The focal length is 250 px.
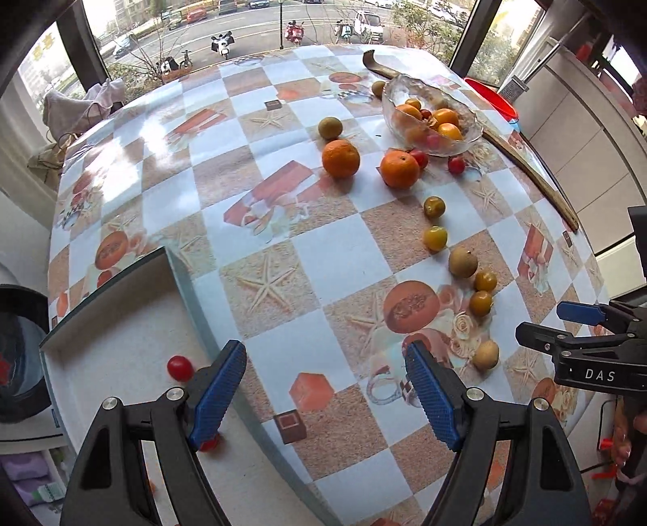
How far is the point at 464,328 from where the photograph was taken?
7.61 inches

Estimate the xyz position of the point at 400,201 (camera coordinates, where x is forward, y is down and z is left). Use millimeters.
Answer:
(227, -73, -72)

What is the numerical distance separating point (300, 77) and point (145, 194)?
276 mm

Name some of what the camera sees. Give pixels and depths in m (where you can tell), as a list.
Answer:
- glass bowl (404,121)
- white tray (121,344): 0.161 m

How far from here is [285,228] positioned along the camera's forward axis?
0.21m

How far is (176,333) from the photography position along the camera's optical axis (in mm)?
171

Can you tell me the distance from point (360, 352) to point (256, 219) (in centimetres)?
14.1

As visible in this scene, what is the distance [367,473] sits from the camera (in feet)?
0.50

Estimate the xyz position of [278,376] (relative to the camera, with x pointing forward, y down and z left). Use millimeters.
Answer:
(172, 74, 35)

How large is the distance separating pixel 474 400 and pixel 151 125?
437mm

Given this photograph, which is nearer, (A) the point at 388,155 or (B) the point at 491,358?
(B) the point at 491,358

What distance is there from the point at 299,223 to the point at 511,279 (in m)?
0.23

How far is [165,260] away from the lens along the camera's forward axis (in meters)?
0.17

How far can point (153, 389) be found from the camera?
15.3cm

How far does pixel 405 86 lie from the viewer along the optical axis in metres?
0.24

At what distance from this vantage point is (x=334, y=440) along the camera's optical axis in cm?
16.0

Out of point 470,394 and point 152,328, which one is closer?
point 470,394

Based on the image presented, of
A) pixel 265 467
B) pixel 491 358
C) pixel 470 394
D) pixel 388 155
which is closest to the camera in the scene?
pixel 470 394
